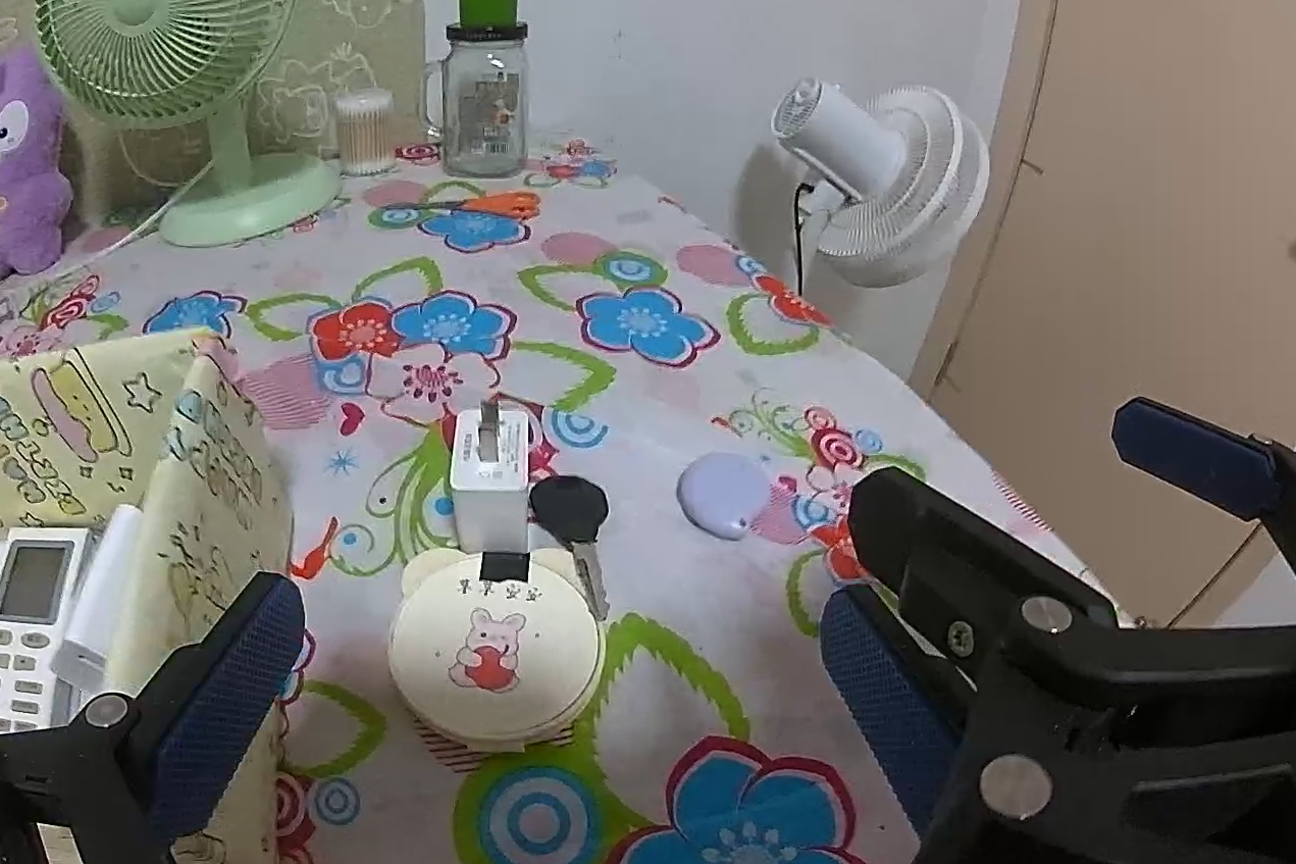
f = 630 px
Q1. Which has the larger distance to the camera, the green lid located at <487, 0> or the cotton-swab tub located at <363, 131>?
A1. the cotton-swab tub

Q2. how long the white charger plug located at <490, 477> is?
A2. approx. 5.6 cm

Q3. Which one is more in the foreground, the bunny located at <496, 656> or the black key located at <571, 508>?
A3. the bunny

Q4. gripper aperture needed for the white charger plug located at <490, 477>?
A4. approx. 2.7 cm

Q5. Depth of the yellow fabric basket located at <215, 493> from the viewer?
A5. approx. 15.7 cm

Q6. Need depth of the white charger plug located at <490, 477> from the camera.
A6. approx. 21.2 cm

